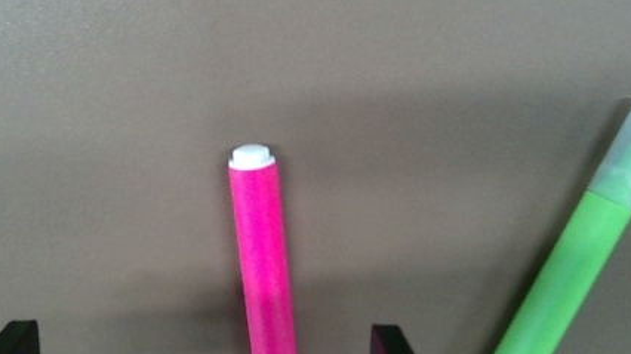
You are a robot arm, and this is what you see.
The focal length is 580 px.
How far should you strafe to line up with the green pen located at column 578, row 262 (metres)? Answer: 0.119 metres to the right
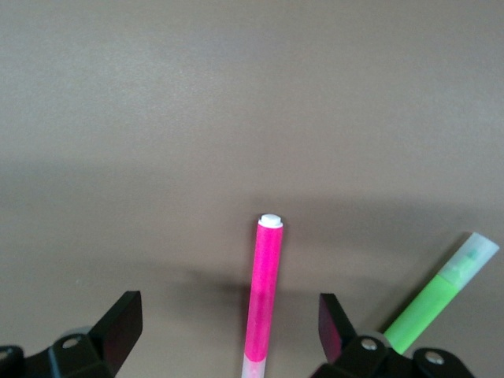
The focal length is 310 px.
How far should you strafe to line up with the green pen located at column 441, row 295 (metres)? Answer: 0.127 metres to the right
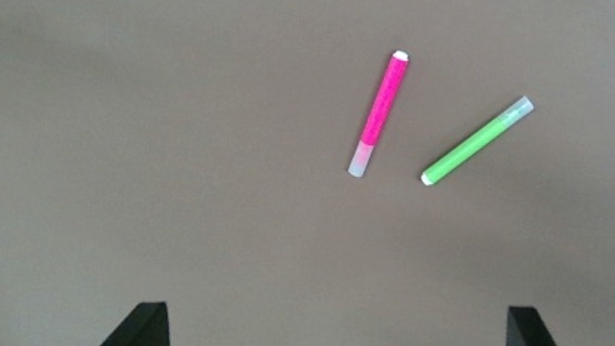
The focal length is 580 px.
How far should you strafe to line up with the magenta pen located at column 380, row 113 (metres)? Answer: 0.012 metres to the right
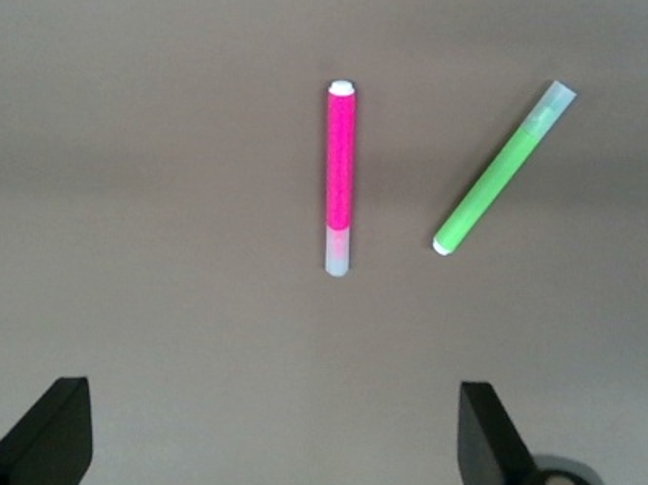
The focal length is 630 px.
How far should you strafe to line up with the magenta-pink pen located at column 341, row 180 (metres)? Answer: 0.024 metres to the right
